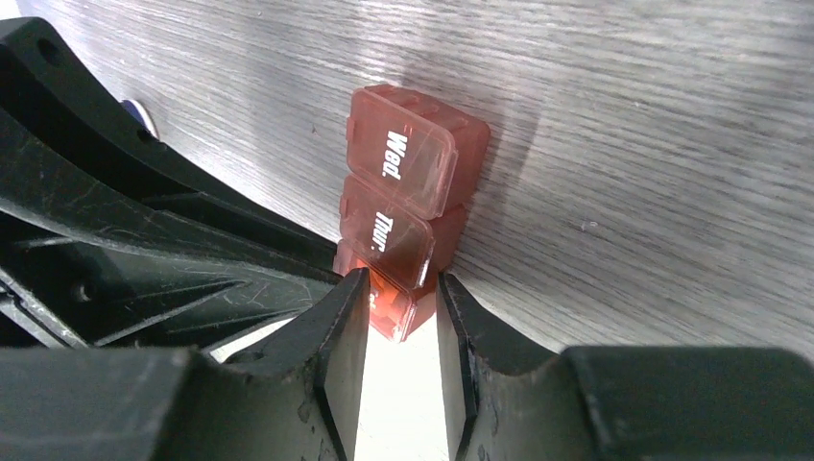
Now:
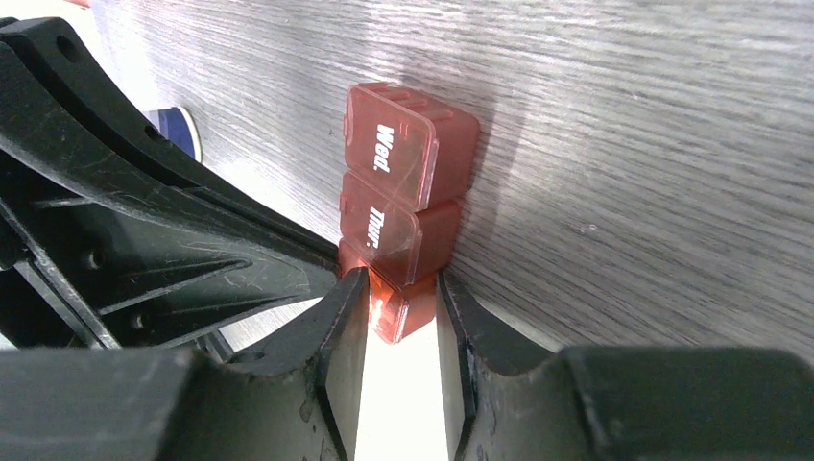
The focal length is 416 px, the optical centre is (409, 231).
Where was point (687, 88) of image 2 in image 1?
[687, 97]
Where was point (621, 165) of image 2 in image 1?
[622, 167]
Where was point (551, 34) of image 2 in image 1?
[553, 40]
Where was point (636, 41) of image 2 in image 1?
[638, 51]
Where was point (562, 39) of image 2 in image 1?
[564, 46]
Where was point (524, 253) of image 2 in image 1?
[524, 248]
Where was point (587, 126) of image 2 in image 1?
[589, 130]
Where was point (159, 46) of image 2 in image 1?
[102, 33]
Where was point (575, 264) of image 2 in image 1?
[575, 258]
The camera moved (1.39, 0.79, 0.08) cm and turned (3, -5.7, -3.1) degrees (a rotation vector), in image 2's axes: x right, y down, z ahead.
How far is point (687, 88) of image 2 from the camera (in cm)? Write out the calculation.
Same point in image 1: (687, 97)
Lens distortion: small
With the camera's turn undone = (687, 97) rotated by (-3, 5.7, 3.1) degrees = (753, 129)
Parallax in x = 753 − 687 = 66 px
Pixels from centre = 753 − 409 = 344 px
Depth = (focal length × move right − pixels from centre × move ahead) / parallax = (416 × 1.39 − 344 × 0.08) / 66 = (578.24 − 27.52) / 66 = 550.72 / 66 = 8.3 cm
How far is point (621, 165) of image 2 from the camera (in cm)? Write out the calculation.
Same point in image 1: (622, 167)
Lens distortion: small
With the camera's turn undone = (622, 167) rotated by (-3, 5.7, 3.1) degrees = (678, 199)
Parallax in x = 678 − 621 = 57 px
Pixels from centre = 678 − 409 = 269 px
Depth = (focal length × move right − pixels from centre × move ahead) / parallax = (416 × 1.39 − 269 × 0.08) / 57 = (578.24 − 21.52) / 57 = 556.72 / 57 = 9.8 cm
